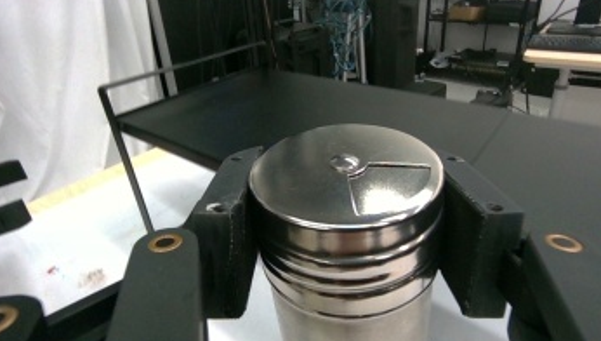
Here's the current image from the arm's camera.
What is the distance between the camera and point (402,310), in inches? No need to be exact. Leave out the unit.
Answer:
3
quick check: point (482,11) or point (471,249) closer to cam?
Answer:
point (471,249)
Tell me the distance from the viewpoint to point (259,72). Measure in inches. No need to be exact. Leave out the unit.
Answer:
18
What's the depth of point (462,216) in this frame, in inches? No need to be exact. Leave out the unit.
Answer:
3
